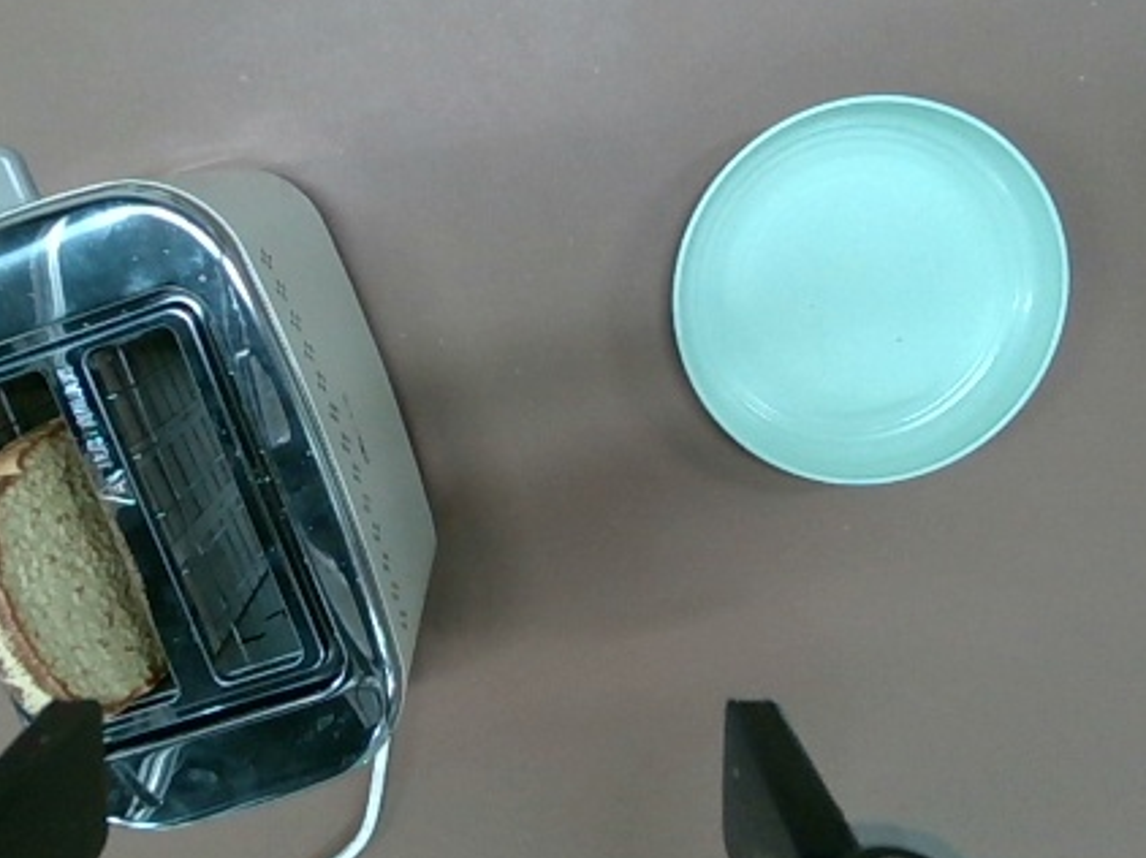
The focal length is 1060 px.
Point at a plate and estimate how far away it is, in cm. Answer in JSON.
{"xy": [870, 272], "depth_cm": 54.4}
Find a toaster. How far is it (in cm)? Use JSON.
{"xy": [177, 313], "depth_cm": 37.7}
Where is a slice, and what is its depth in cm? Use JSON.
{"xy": [36, 557], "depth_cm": 37.2}
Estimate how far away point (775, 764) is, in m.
0.127
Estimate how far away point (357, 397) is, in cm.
46.3
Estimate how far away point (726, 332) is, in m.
0.549
